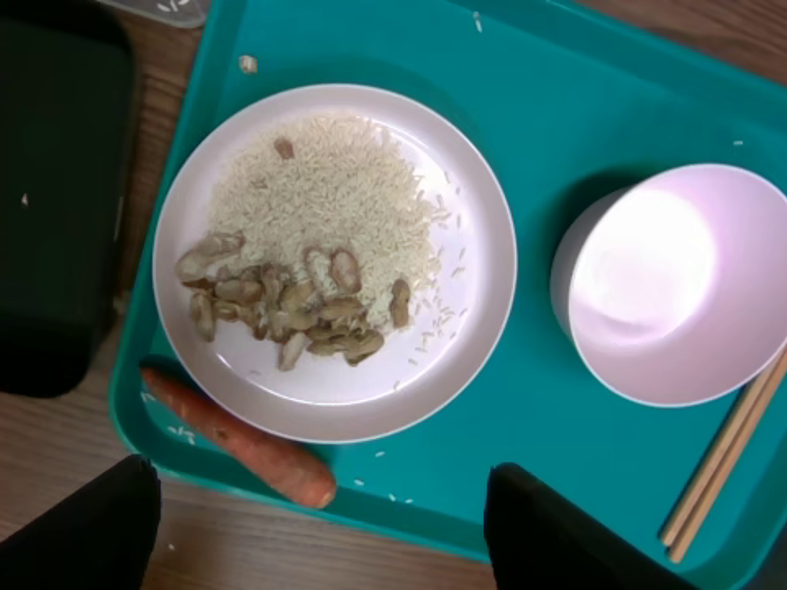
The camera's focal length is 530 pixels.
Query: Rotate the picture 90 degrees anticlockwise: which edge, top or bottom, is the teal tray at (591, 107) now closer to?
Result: Top.
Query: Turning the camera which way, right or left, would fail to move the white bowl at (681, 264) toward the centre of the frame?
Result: Left.
